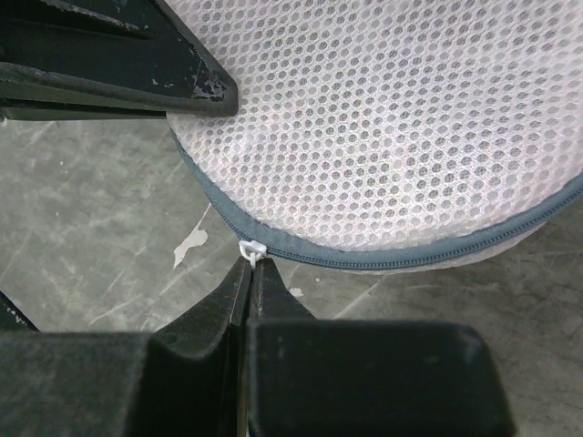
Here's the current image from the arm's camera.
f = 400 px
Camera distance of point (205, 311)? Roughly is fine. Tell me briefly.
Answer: The image puts point (205, 311) at a depth of 9 centimetres.
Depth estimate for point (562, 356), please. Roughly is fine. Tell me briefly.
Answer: By my estimate, point (562, 356) is 20 centimetres from the camera.
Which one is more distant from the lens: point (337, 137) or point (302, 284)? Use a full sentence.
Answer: In this photo, of point (337, 137) and point (302, 284), the more distant one is point (302, 284).
